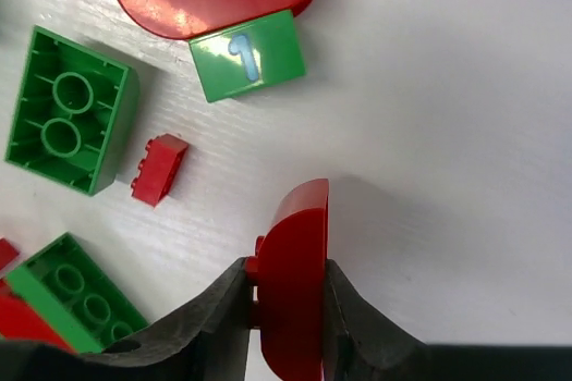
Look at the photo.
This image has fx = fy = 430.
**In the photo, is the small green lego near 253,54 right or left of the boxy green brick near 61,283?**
right

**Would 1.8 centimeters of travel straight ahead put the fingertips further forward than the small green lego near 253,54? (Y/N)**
N

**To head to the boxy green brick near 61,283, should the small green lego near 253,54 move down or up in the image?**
down

